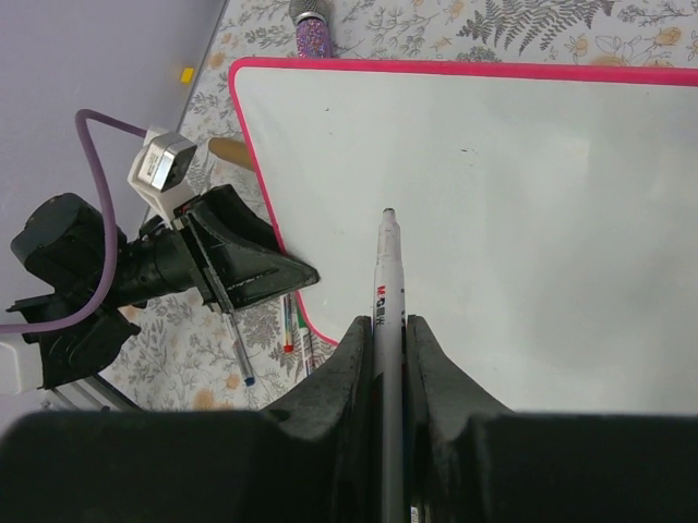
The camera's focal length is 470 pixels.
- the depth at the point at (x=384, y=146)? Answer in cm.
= 30.1
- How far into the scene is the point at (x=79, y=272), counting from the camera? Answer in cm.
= 41.2
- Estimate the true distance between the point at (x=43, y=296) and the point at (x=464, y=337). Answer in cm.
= 37.2
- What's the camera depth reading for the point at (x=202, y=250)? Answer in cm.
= 41.2
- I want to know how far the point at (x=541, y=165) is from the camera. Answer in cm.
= 24.2
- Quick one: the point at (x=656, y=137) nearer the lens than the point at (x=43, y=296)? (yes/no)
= Yes
